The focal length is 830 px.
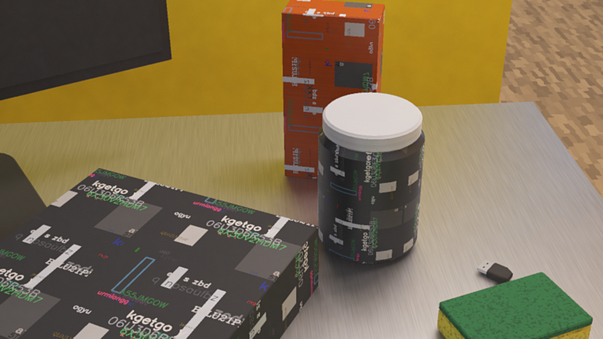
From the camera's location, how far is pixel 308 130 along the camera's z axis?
0.782m

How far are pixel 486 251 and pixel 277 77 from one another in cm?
45.3

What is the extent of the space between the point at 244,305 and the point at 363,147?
0.157 m

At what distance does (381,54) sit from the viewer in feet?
2.480

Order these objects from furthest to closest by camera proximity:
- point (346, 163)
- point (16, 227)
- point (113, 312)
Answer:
point (16, 227) → point (346, 163) → point (113, 312)

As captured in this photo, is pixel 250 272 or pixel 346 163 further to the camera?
pixel 346 163

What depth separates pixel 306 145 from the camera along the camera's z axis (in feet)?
2.593

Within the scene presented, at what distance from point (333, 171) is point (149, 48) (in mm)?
243

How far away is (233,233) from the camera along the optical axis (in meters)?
0.629

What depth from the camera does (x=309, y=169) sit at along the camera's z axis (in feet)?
2.635

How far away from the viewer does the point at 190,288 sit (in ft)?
1.880

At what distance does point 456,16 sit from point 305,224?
511 mm

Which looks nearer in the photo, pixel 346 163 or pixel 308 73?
pixel 346 163

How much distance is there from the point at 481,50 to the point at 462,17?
5.5cm

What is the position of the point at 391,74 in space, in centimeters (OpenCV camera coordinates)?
(11.7, -12.3, 108.3)

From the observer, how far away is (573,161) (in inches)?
32.84

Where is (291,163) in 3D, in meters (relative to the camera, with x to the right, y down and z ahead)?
(-0.010, -0.006, 0.804)

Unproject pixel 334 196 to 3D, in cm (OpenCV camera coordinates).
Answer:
(2.6, 2.2, 66.7)

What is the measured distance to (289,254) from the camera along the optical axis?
60.6 cm

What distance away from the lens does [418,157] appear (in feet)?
2.150

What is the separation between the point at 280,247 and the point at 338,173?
8.0 centimetres

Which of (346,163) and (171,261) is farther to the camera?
(346,163)

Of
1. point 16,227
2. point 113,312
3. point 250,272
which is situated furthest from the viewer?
point 16,227
